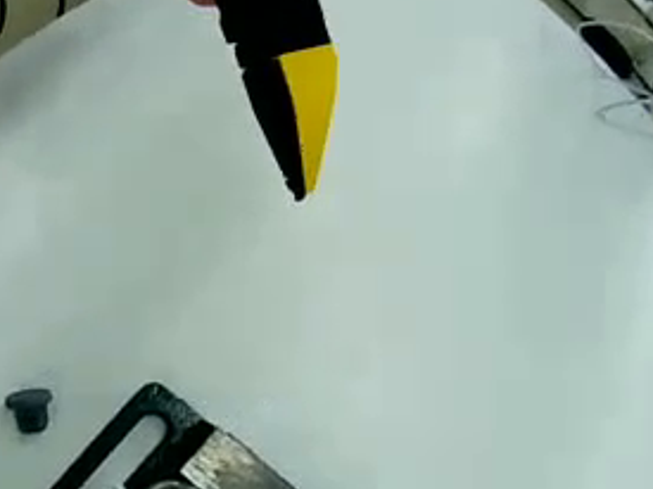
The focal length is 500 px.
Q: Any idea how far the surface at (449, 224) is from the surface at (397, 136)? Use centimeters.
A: 5.8
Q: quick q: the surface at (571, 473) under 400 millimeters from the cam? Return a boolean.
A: True
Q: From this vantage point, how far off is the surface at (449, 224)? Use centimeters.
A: 27.6
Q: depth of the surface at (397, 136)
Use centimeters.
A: 28.8
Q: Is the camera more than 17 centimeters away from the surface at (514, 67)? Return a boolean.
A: True
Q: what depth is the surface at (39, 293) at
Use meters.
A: 0.184
